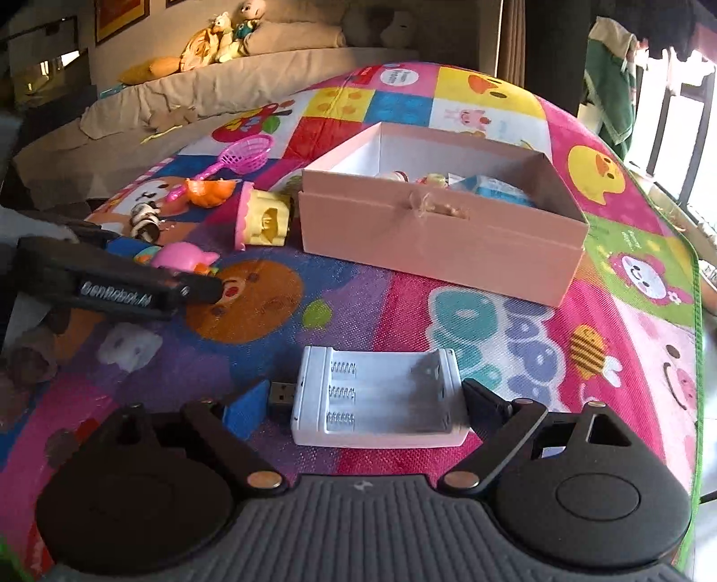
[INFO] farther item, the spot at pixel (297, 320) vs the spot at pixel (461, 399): The spot at pixel (297, 320)
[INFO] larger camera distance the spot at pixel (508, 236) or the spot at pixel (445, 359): The spot at pixel (508, 236)
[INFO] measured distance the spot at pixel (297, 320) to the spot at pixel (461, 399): 116 mm
